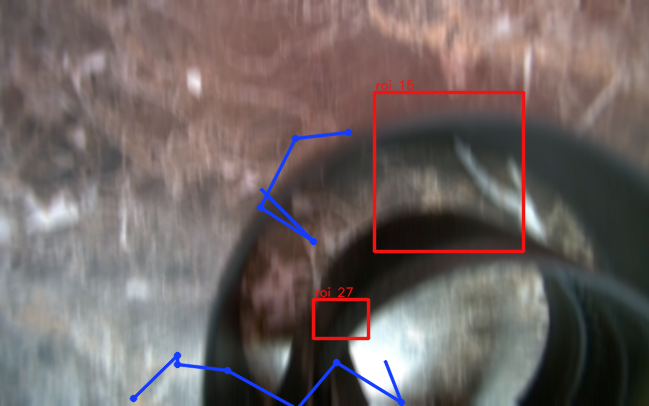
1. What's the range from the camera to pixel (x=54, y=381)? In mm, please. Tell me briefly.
Roughly 89 millimetres from the viewpoint.
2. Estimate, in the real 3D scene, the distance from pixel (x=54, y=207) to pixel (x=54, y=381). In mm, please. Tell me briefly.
Looks like 64 millimetres.
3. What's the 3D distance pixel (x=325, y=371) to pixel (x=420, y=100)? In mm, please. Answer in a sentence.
My estimate is 95 millimetres.
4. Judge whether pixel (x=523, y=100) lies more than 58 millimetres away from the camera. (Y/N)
Y
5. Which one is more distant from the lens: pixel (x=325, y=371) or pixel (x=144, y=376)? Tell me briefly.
Farther: pixel (x=144, y=376)
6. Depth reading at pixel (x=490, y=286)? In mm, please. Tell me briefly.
Estimated at 96 millimetres.
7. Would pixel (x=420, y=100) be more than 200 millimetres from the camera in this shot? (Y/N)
N
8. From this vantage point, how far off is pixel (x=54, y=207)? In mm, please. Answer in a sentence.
The depth is 85 millimetres.
